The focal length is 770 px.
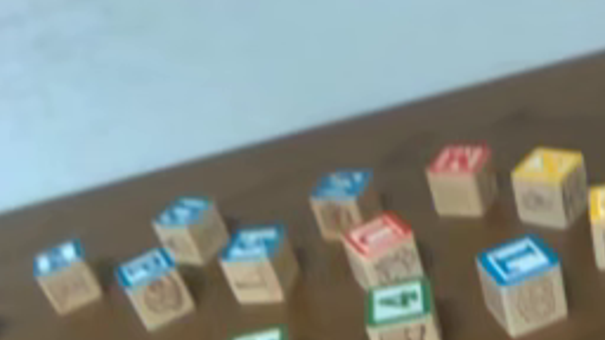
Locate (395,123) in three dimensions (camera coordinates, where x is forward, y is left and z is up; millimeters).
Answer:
(584, -72, 34)

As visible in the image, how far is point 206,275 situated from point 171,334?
0.176 feet

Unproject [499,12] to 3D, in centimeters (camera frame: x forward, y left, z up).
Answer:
(58.0, -15.0, 11.8)

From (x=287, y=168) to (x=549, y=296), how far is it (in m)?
0.273

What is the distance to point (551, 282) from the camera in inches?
12.94

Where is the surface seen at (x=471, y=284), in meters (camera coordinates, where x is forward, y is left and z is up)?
(0.382, -0.087, -0.059)

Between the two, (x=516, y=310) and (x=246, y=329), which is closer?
(x=516, y=310)

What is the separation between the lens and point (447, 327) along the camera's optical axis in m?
0.360

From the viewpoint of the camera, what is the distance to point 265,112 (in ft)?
2.035

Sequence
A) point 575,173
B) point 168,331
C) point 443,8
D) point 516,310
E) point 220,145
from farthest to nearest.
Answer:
1. point 220,145
2. point 443,8
3. point 168,331
4. point 575,173
5. point 516,310

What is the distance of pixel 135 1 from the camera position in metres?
0.587

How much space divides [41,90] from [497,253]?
0.406 m

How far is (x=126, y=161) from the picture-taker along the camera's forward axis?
64.3 cm

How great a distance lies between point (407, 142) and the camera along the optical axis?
0.549 m

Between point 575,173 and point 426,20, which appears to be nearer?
point 575,173

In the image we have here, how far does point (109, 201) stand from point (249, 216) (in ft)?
0.470

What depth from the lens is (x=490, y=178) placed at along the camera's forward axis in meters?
0.440

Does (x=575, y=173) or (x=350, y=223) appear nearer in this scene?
(x=575, y=173)

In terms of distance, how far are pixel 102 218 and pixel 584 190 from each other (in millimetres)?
354

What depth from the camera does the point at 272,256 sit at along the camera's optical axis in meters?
0.415

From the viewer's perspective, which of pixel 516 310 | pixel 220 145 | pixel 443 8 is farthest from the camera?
pixel 220 145

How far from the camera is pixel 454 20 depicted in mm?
583

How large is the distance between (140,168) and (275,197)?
156 millimetres
